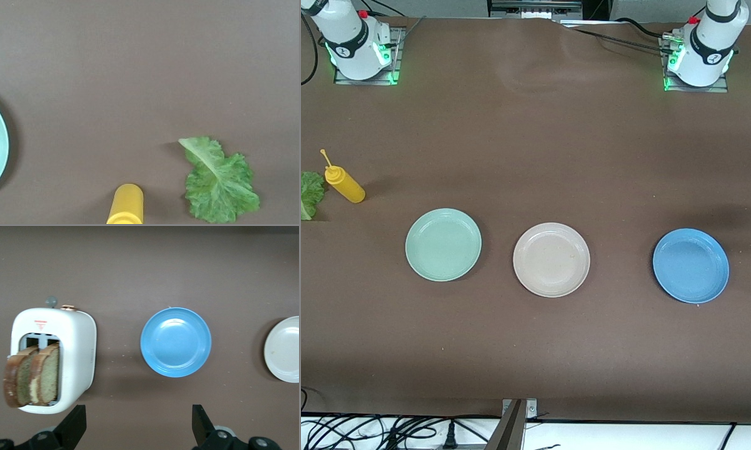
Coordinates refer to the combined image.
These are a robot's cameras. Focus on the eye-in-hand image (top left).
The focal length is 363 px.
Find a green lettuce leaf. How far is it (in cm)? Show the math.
Location: (217, 180)
Edge pixels: (185, 182), (252, 175)
Size in pixels = √((252 − 185)² + (182 − 175)²) = 67 px
Real size ≈ 10.9 cm
Distance from the camera = focal length × real size ÷ size in pixels = 363 × 10.9 ÷ 67 = 59.1 cm
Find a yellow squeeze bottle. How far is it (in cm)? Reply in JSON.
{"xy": [124, 216], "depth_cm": 45.8}
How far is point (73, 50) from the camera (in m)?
0.561
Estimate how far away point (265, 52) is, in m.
0.560
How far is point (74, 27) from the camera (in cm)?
55.6
